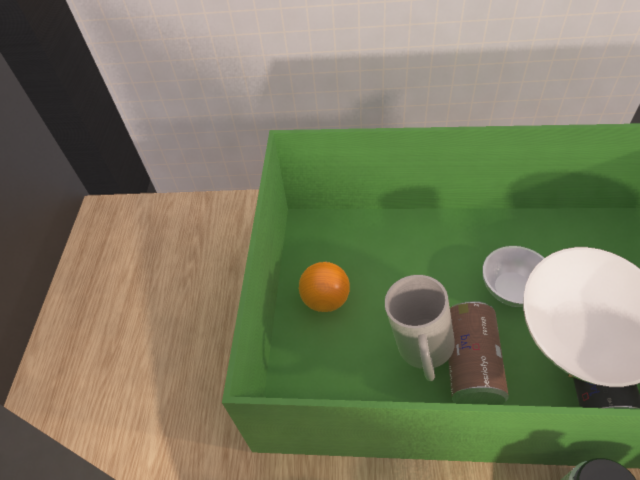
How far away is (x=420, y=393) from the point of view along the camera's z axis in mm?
685

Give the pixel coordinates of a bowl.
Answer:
(509, 273)

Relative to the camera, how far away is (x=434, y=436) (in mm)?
567

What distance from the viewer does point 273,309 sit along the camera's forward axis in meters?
0.764

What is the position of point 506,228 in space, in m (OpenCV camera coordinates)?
(0.292, -0.018, 0.834)

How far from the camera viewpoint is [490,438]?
0.561 m

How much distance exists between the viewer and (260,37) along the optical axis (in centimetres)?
99.8

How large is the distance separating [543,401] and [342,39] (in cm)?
70.8

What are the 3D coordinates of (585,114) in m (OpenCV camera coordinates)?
(0.562, -0.266, 1.126)

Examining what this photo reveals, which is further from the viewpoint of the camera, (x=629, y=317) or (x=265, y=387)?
(x=265, y=387)

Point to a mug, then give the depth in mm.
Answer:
(418, 309), 677 mm

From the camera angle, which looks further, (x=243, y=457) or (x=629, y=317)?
(x=243, y=457)

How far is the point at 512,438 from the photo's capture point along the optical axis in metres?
0.557

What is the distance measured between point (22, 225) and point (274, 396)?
0.443 meters

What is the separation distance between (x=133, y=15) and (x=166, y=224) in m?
0.397

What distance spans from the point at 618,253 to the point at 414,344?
15.46 inches

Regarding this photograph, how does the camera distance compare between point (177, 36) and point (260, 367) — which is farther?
point (177, 36)

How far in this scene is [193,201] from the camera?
924 mm

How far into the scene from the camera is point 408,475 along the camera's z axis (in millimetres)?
629
